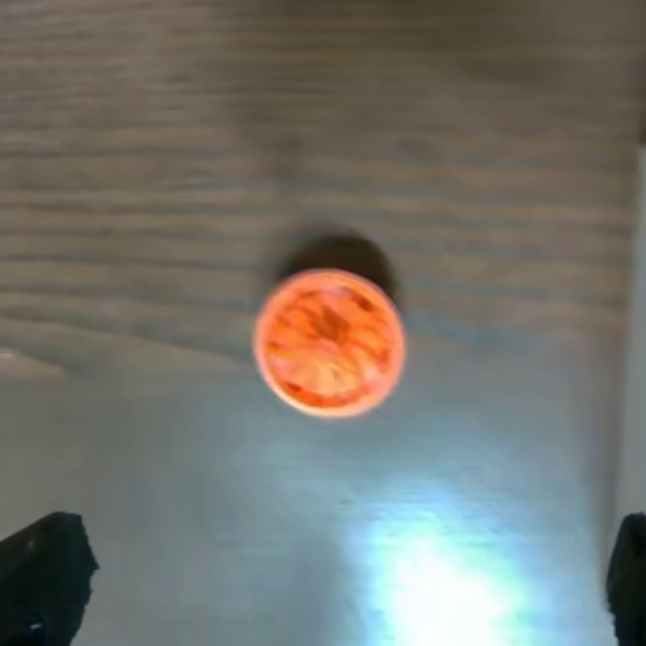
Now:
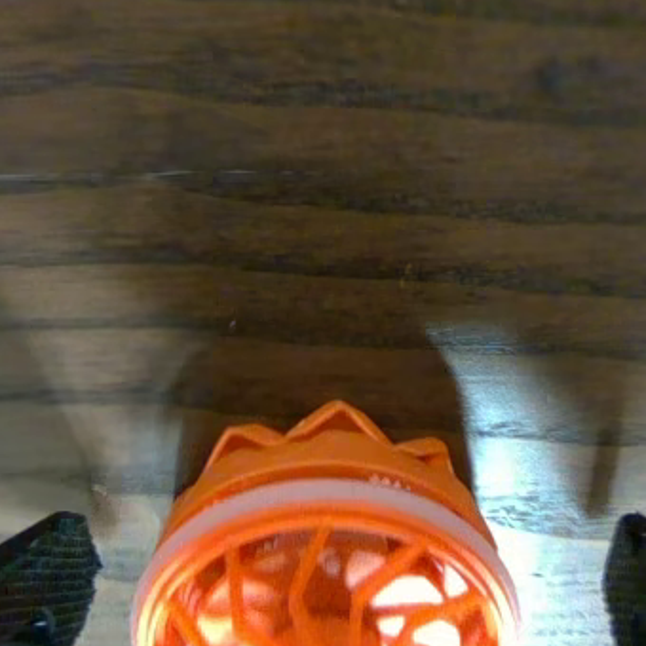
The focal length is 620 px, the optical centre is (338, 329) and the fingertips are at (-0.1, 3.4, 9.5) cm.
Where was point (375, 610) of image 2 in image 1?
[350, 339]
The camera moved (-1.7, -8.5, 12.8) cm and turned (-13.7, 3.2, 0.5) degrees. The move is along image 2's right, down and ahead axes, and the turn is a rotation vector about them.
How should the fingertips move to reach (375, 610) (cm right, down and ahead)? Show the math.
Same point in image 1: (350, 339)
Lens distortion: small
Corrected for the turn = (350, 339) rotated by (13.7, -3.2, -0.5) degrees = (314, 188)
Disparity in y = 188 − 610 = -422 px
Pixels from centre = 188 − 329 = -141 px
Depth = (focal length × move down − pixels from centre × move ahead) / disparity = (620 × (-8.5) − (-141) × 12.8) / (-422) = (-5270 − (-1804.8)) / (-422) = -3465.2 / (-422) = 8.2 cm
Right of the camera = (x − centre x) × depth / focal length = (375 − 338) × 8.2 / 620 = 0.5 cm
Down from the camera = (y − centre y) × depth / focal length = (610 − 329) × 8.2 / 620 = 3.7 cm
From the fingertips = (right, down, depth) − fingertips = (0.5, 3.7, 8.2) − (-0.1, 3.4, 9.5) = (0.6, 0.3, -1.3) cm
Between the fingers? yes
